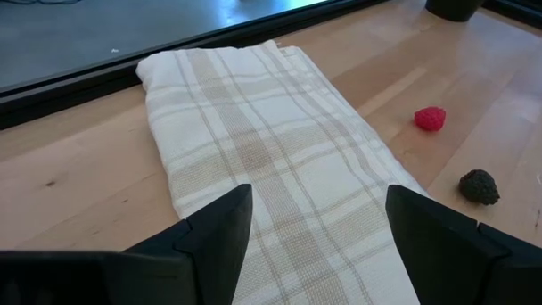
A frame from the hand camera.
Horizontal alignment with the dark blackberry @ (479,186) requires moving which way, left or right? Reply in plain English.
Compared with the jaws, the dark blackberry @ (479,186) is off to the right.
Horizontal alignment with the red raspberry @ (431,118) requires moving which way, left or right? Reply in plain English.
Compared with the jaws, the red raspberry @ (431,118) is off to the right.
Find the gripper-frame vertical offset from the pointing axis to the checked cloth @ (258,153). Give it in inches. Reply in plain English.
For the arm to point straight at the checked cloth @ (258,153), its up/down shift in gripper coordinates is 1.0 in down.
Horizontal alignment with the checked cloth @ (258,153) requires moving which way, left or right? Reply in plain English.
Compared with the jaws, the checked cloth @ (258,153) is off to the left.
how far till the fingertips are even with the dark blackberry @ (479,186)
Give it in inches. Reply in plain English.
Looking down the gripper's axis, the fingertips are behind the dark blackberry @ (479,186) by 4.3 in.
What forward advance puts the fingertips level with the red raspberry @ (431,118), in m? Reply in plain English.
The gripper's remaining advance to be level with the red raspberry @ (431,118) is 0.176 m.
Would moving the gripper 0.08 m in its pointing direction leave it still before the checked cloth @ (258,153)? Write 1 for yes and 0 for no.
1
